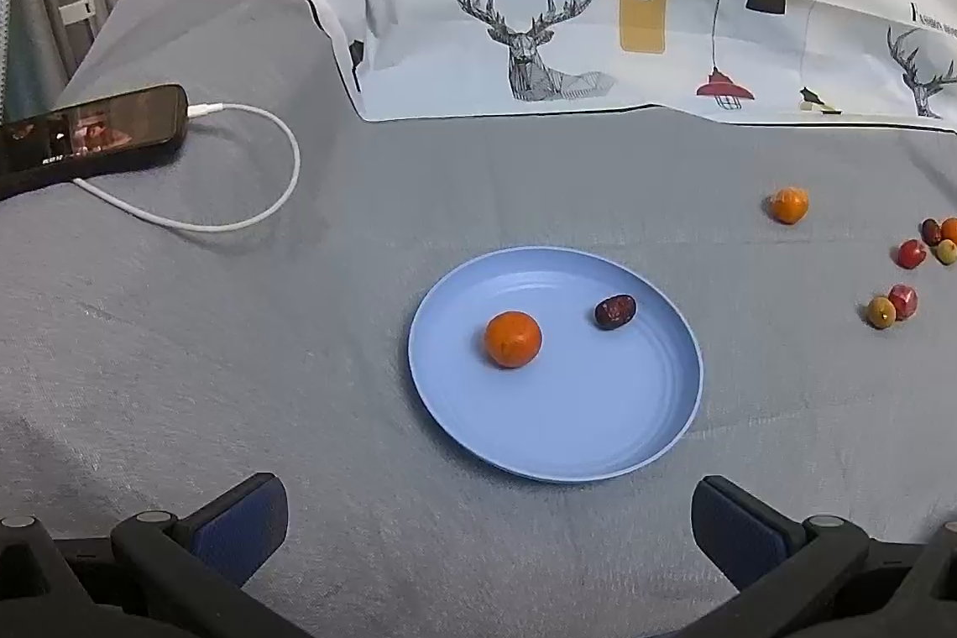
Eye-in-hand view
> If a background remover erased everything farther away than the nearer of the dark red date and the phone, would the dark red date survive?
No
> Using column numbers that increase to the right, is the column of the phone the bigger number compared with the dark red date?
No
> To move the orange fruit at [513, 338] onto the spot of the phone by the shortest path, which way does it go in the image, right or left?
Left
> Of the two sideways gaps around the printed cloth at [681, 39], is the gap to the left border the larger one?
Yes
